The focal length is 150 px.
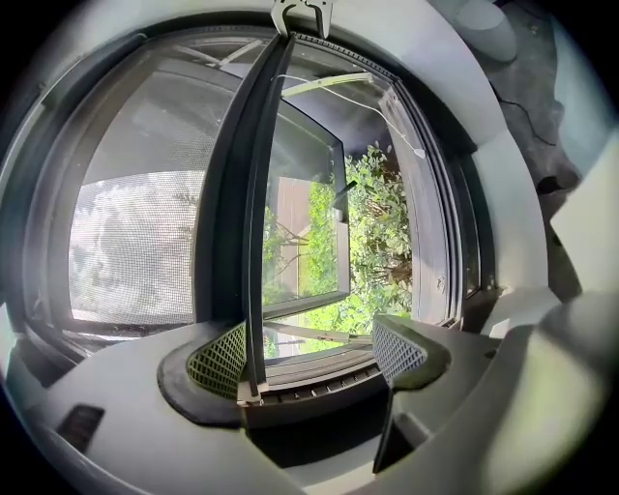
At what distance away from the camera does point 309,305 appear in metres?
0.396

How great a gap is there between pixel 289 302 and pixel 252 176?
1.104 feet

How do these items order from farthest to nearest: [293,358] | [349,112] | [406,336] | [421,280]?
[349,112] → [421,280] → [293,358] → [406,336]

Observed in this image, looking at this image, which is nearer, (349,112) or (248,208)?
(248,208)

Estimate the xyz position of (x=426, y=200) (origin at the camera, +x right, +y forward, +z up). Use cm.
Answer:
(25.1, 26.4, 10.2)

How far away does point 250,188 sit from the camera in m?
0.122

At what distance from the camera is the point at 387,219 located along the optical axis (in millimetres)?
510

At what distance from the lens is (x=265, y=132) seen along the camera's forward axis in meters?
0.131

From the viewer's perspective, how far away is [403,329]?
0.070 m

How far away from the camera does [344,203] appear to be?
0.531 m

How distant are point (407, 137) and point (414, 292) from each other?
39.7 cm

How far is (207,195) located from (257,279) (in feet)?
0.281

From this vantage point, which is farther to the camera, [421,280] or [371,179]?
[371,179]

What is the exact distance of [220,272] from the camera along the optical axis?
0.108 metres

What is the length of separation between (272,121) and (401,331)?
223 millimetres

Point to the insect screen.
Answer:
(126, 241)

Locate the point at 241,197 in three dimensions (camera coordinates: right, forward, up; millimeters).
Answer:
(-61, 119, 44)

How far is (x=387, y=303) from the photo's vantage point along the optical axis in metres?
0.483
